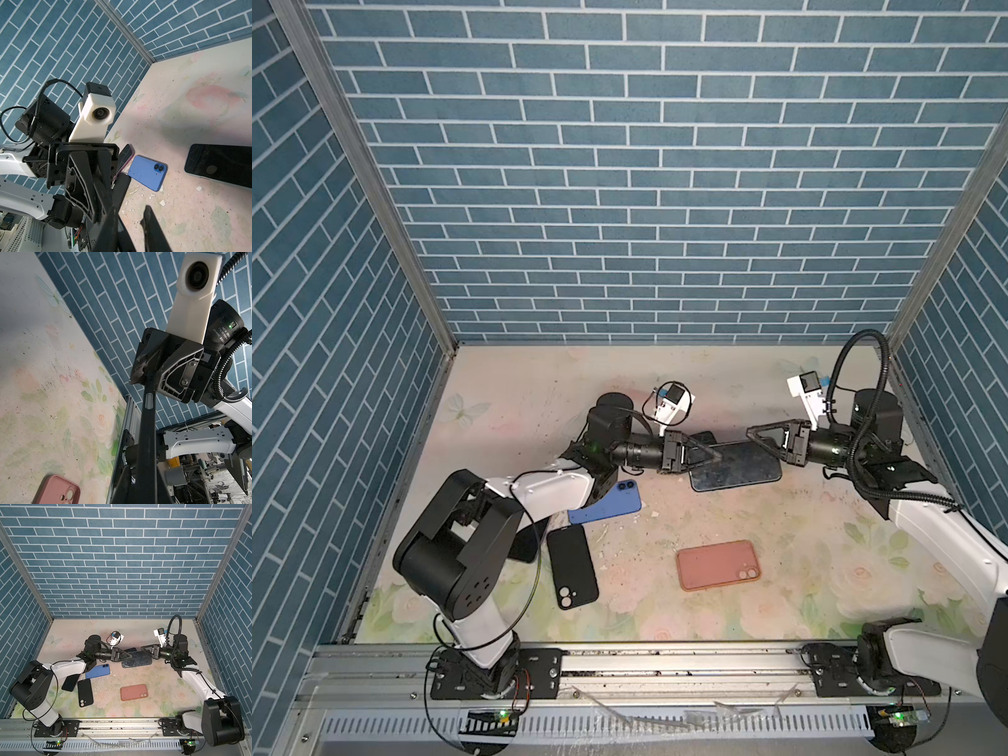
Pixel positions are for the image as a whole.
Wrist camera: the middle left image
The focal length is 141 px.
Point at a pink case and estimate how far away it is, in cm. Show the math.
Pixel: (57, 489)
Endpoints: (38, 489), (79, 489)
Apparent size = 79 - 38 = 41 px
Actual size ≈ 7.7 cm
Distance from the camera = focal length × actual size / apparent size = 141 × 7.7 / 41 = 26.5 cm
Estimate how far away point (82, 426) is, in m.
0.357
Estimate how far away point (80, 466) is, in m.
0.311
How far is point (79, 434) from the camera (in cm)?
33.9
